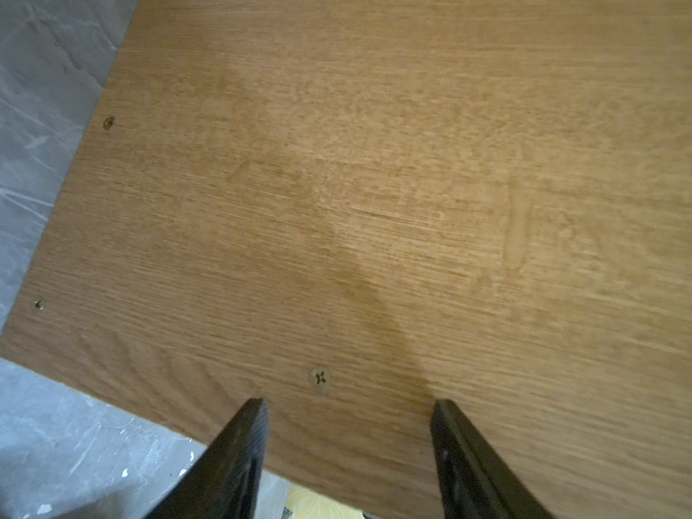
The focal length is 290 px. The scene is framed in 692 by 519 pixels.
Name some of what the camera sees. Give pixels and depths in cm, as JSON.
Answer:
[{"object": "shelf", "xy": [421, 202], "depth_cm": 11.5}]

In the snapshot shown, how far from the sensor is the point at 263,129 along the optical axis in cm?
13.9

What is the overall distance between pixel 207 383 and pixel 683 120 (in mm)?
201

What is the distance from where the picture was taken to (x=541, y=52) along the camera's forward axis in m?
0.117

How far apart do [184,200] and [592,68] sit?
0.183 m

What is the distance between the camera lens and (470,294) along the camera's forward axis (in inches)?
4.13

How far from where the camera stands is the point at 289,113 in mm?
137

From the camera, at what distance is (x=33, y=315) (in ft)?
0.477

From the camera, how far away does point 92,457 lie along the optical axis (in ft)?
0.669

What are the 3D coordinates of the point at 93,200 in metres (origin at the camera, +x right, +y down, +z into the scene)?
(-0.135, -0.030, 0.154)

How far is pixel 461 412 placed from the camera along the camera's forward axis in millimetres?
86

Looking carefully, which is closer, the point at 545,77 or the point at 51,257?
the point at 545,77

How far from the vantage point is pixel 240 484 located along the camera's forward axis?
80 millimetres

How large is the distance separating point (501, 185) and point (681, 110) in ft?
0.217

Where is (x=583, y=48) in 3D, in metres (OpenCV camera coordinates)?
(0.095, -0.079, 0.114)

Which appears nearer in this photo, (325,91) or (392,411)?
(392,411)

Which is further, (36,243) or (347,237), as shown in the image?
(36,243)

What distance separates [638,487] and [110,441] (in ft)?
0.965
